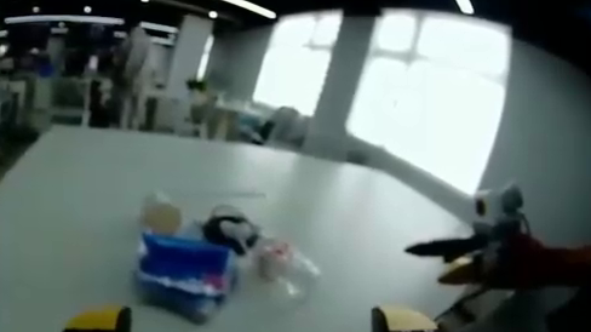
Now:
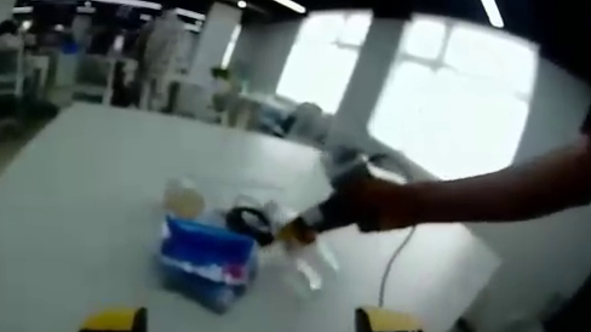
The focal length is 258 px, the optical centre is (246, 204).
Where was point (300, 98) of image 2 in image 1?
[277, 103]
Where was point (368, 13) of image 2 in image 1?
[338, 13]
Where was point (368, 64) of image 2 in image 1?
[342, 63]
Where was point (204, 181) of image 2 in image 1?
[181, 195]
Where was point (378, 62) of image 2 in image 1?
[351, 60]
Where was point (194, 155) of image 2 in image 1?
[171, 170]
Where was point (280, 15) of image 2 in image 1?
[251, 22]
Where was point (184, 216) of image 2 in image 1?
[162, 231]
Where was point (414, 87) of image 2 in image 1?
[389, 82]
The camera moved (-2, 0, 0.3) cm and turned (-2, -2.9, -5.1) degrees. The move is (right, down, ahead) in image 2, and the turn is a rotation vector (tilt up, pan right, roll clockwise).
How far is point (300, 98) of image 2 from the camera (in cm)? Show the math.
In image 1: (277, 103)
Lens distortion: too large to triangulate
Depth by eye ≈ 393.7 cm
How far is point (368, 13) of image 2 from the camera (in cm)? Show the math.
In image 1: (338, 13)
Lens distortion: too large to triangulate
Depth by eye ≈ 254.0 cm
